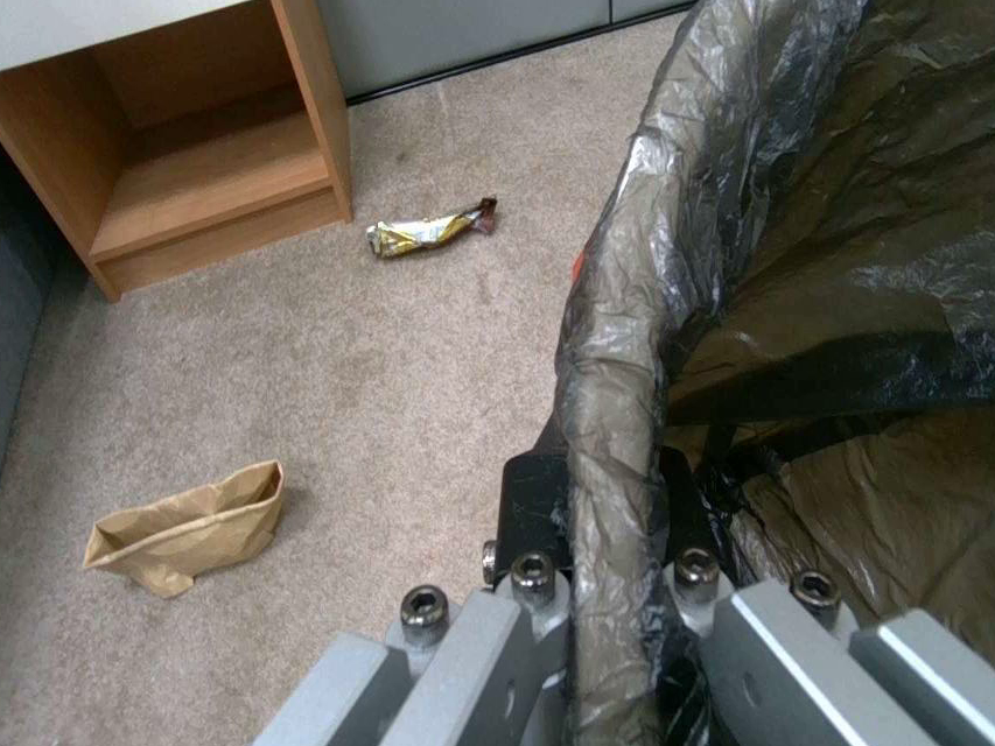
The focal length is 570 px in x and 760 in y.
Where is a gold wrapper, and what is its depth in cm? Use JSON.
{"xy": [432, 229], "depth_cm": 91.9}
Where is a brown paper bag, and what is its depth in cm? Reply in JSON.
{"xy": [187, 530], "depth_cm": 62.9}
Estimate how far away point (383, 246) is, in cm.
91.8
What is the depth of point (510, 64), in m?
1.190
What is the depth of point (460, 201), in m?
0.984
